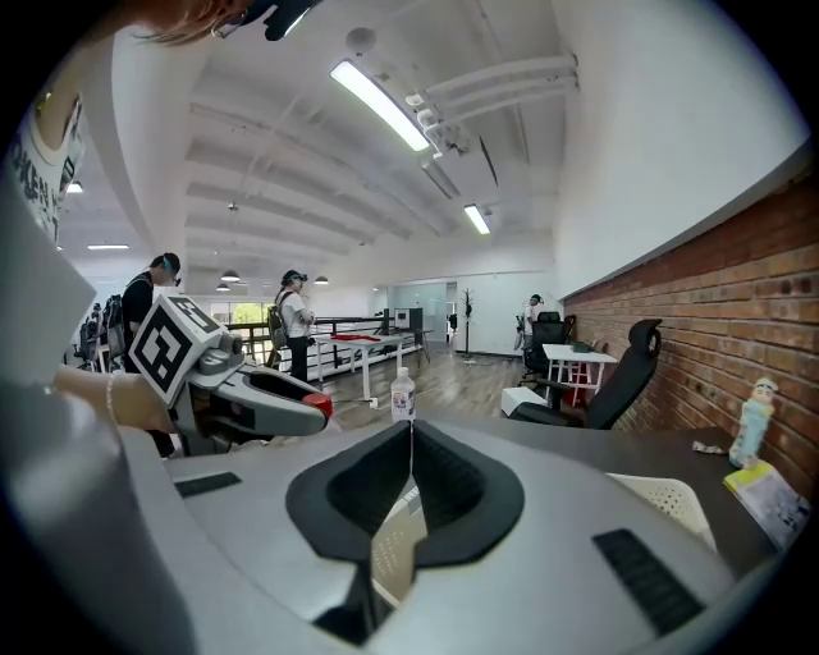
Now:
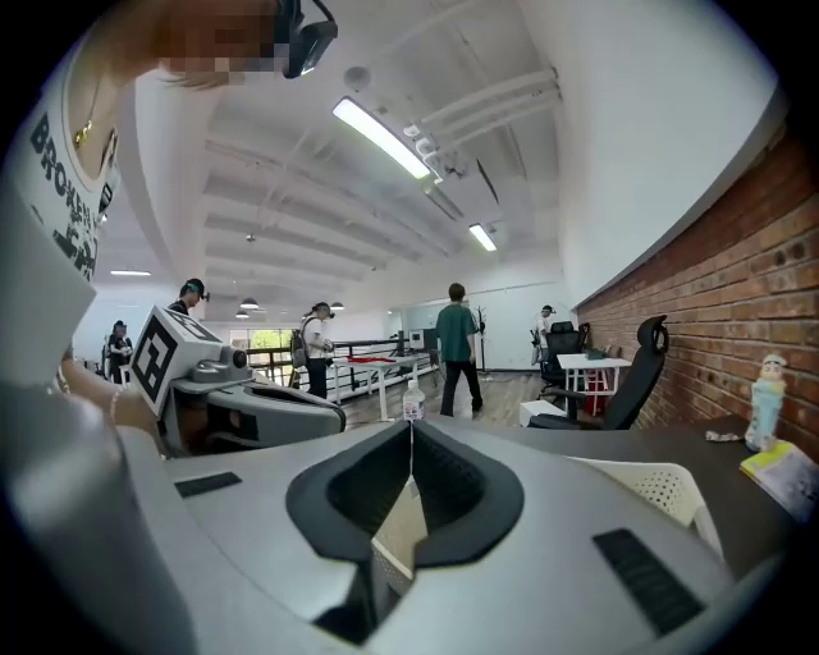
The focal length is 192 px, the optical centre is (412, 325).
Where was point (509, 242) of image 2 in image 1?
[503, 226]
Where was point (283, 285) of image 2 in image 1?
[266, 258]
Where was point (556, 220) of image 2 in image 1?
[553, 210]
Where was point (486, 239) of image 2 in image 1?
[481, 222]
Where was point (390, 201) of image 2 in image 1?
[384, 173]
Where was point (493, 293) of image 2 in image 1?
[482, 277]
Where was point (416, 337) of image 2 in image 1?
[402, 316]
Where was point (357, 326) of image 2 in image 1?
[341, 302]
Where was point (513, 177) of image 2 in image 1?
[515, 160]
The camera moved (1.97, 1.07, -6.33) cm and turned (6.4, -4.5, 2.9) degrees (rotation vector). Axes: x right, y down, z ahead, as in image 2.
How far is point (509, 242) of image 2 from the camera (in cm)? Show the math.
Match in image 1: (503, 226)
Lens distortion: too large to triangulate
Depth ≈ 430.3 cm
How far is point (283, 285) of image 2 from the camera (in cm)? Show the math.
Match in image 1: (266, 258)
Lens distortion: too large to triangulate
Depth ≈ 546.1 cm
